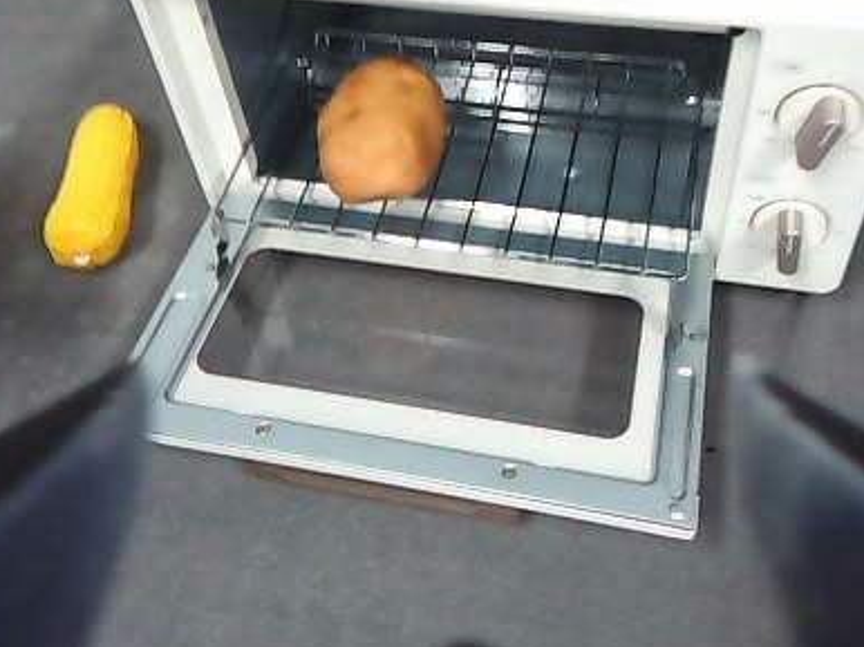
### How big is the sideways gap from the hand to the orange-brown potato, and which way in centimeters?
Maybe 3.6 centimetres to the left.

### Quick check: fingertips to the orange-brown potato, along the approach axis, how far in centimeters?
Around 35.9 centimetres forward.

